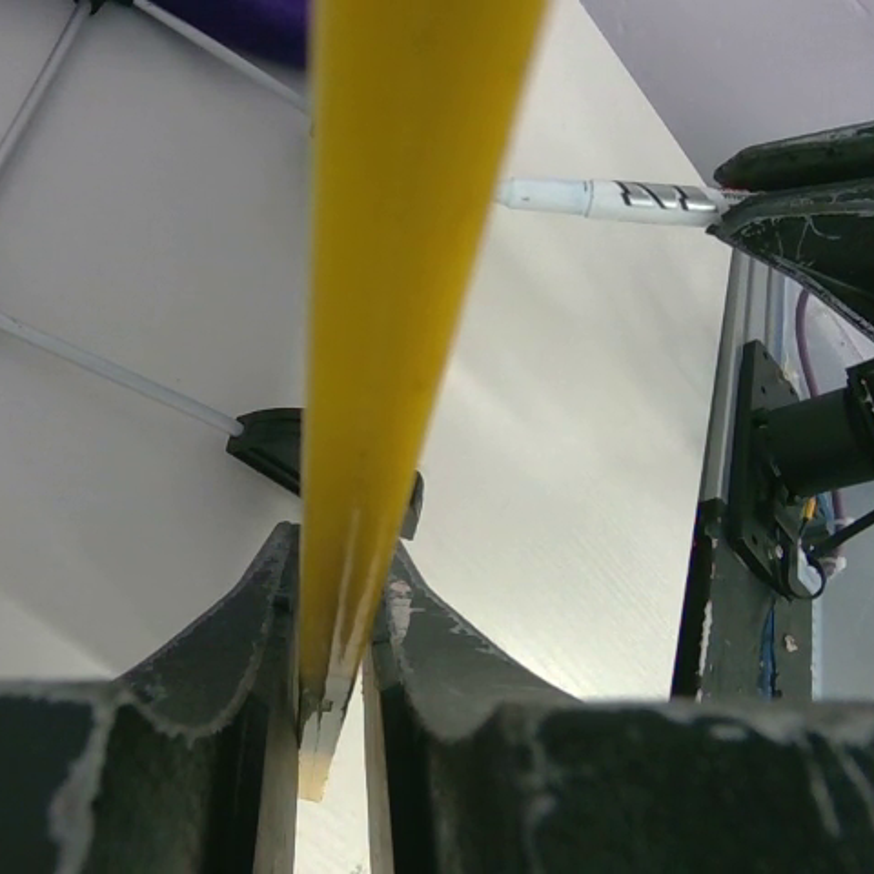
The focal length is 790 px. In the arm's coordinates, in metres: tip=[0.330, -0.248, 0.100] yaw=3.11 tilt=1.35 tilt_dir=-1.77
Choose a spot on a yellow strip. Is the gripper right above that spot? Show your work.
Yellow strip: pixel (417, 59)
Where the gripper would land: (131, 620)
Error right in the image ≈ -0.065 m (as if seen from straight overhead; perspective puts the point's pixel right of the landing spot)
Error up in the image ≈ -0.011 m (as if seen from straight overhead; perspective puts the point's pixel above the landing spot)
Image right, in the arm's axes = (cos(yaw), sin(yaw)) = (cos(3.11), sin(3.11)) = (-1.000, 0.032)
Image up, in the arm's axes = (-sin(yaw), cos(yaw)) = (-0.032, -1.000)
Move = error right × image right + error up × image up = -0.065 × (-1.000, 0.032) + (-0.011) × (-0.032, -1.000) = (0.065, 0.009) m
Goal = tip + move = (0.330, -0.248) + (0.065, 0.009) = (0.395, -0.239) m
Distance to move = √(0.065² + 0.009²) = 0.066 m
Lined up (within 0.02 m)? 0.066 ≥ 0.02, so no
